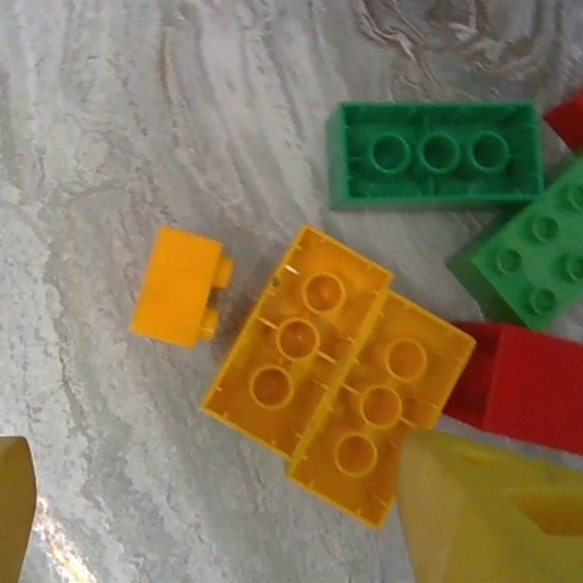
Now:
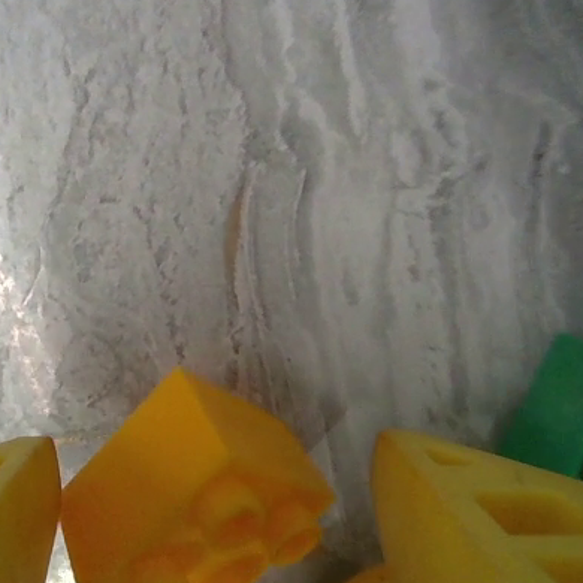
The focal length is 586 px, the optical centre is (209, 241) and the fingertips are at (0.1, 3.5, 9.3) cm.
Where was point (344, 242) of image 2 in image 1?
[222, 60]
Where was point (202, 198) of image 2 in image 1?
[143, 48]
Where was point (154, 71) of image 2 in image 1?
out of view
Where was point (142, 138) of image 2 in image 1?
[106, 23]
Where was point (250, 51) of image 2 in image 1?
out of view
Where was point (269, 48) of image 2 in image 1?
out of view
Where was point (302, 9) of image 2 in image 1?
out of view
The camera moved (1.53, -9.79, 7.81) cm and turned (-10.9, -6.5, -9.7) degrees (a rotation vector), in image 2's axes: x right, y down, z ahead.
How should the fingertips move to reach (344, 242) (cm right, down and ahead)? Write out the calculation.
Same point in image 1: (222, 60)
Lens distortion: small
Corrected for the turn = (222, 60) rotated by (10.9, 6.5, 9.7) degrees = (336, -63)
Parallax in y = -63 − 242 = -305 px
Pixels from centre = -63 − 241 = -304 px
Depth = (focal length × move down − pixels from centre × move ahead) ÷ parallax = (586 × (-9.79) − (-304) × 7.81) ÷ (-305) = (-5736.94 − (-2374.24)) ÷ (-305) = -3362.7 ÷ (-305) = 11.0 cm
Right of the camera = (x − centre x) × depth ÷ focal length = (344 − 209) × 11.0 ÷ 586 = 2.5 cm
Down from the camera = (y − centre y) × depth ÷ focal length = (242 − 241) × 11.0 ÷ 586 = 0.0 cm
From the fingertips = (right, down, depth) − fingertips = (2.5, 0.0, 11.0) − (0.1, 3.5, 9.3) = (2.4, -3.5, 1.7) cm
Would closing now pinch that exact spot? no
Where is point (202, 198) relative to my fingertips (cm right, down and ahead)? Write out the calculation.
Same point in image 1: (143, 48)
Lens distortion: small
Corrected for the turn = (143, 48) rotated by (10.9, 6.5, 9.7) degrees = (253, -88)
Parallax in y = -88 − 198 = -286 px
Pixels from centre = -88 − 241 = -329 px
Depth = (focal length × move down − pixels from centre × move ahead) ÷ parallax = (586 × (-9.79) − (-329) × 7.81) ÷ (-286) = (-5736.94 − (-2569.49)) ÷ (-286) = -3167.45 ÷ (-286) = 11.1 cm
Right of the camera = (x − centre x) × depth ÷ focal length = (202 − 209) × 11.1 ÷ 586 = -0.1 cm
Down from the camera = (y − centre y) × depth ÷ focal length = (198 − 241) × 11.1 ÷ 586 = -0.8 cm
From the fingertips = (right, down, depth) − fingertips = (-0.1, -0.8, 11.1) − (0.1, 3.5, 9.3) = (-0.2, -4.3, 1.8) cm
Would closing now pinch that exact spot? no
